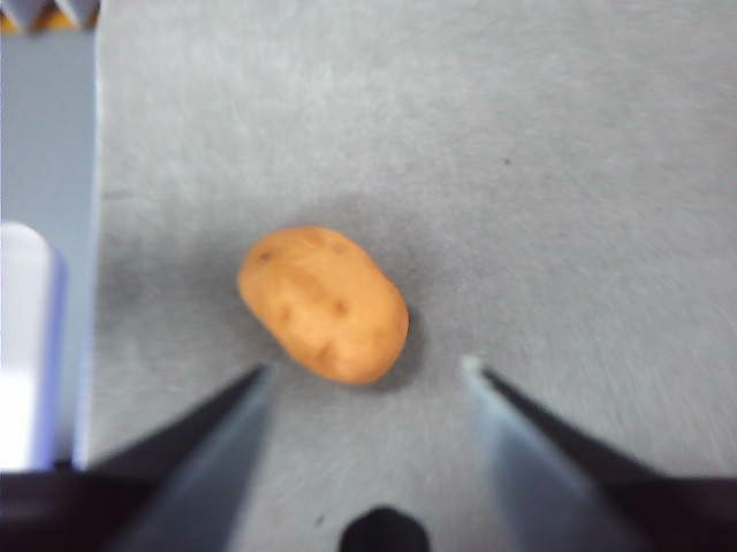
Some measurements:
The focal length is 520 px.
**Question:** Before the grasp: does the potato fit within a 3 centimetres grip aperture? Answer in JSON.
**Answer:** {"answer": false}

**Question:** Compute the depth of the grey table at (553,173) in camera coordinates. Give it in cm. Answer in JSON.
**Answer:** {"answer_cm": 31.9}

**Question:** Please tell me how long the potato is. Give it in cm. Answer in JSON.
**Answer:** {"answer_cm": 8.7}

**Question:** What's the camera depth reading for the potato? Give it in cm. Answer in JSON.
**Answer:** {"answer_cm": 22.7}

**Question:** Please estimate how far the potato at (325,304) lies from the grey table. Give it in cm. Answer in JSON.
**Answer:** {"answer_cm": 17.6}

